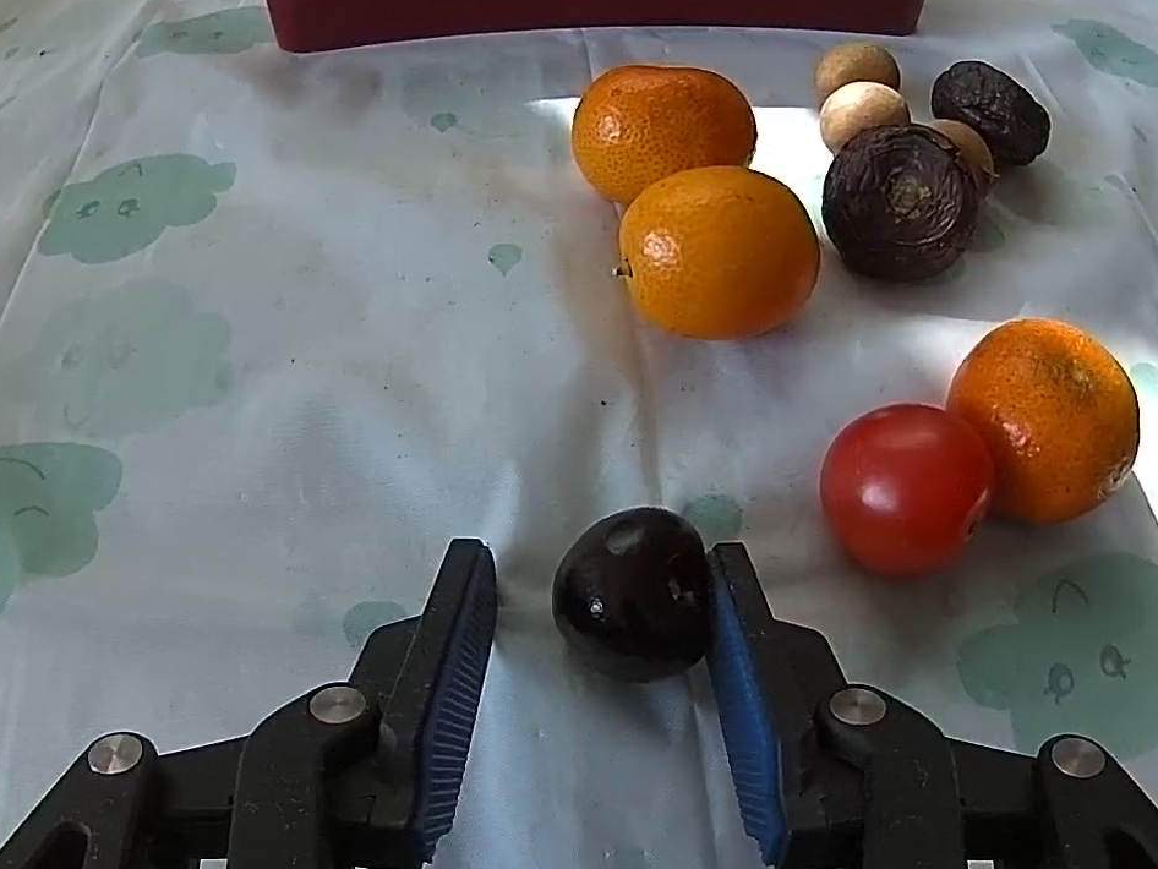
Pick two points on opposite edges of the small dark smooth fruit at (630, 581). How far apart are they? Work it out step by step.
Real span ≈ 2.7 cm
Opposite edges: (629, 509), (632, 680)
Span in the image = sqrt((632 - 629)^2 + (680 - 509)^2) = 171 px
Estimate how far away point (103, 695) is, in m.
0.108
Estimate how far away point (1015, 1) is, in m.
0.273
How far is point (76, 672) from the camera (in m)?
0.110
